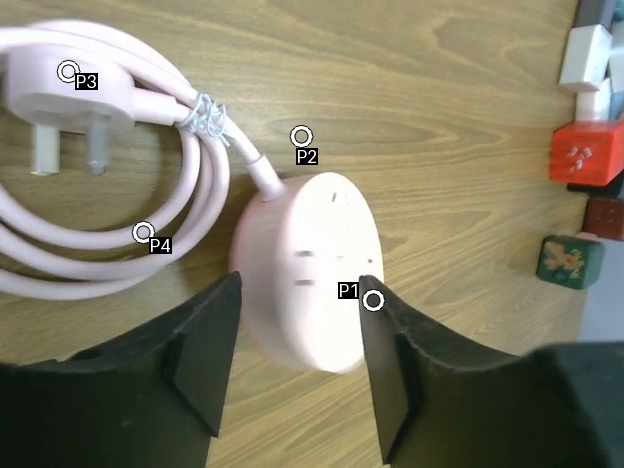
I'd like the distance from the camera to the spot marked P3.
About 11.4 cm.
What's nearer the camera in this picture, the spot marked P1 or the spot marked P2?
The spot marked P1.
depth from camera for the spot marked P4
About 16.1 cm.
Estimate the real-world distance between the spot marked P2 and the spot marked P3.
About 12.1 cm.
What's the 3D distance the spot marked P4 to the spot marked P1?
About 10.2 cm.
